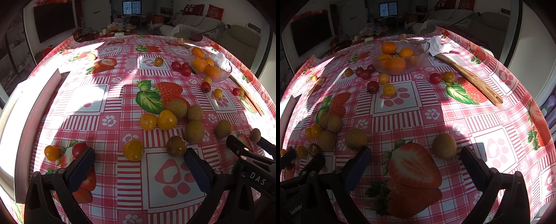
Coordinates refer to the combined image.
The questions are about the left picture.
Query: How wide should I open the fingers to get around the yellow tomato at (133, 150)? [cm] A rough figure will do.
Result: ~2 centimeters
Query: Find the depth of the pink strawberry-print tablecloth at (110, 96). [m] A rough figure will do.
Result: ~0.16 meters
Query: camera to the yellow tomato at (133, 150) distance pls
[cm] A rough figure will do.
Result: ~10 centimeters
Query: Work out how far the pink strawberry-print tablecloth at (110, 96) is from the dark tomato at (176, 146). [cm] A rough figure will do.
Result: ~12 centimeters
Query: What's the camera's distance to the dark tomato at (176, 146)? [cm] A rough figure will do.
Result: ~10 centimeters
